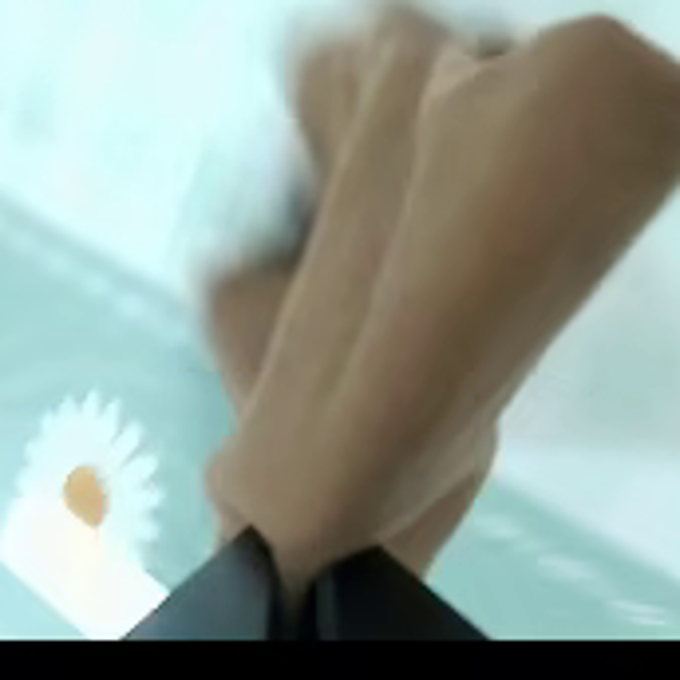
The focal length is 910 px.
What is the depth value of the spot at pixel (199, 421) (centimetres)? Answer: Close to 49.6 cm.
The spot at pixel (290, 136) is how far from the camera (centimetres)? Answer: Roughly 46.7 cm from the viewpoint.
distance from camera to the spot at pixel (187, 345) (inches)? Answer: Approximately 19.8 in.
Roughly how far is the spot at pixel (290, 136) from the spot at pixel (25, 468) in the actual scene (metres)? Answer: Approximately 0.279 m.
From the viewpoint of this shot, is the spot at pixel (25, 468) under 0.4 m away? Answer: No
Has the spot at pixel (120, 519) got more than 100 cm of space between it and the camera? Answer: No
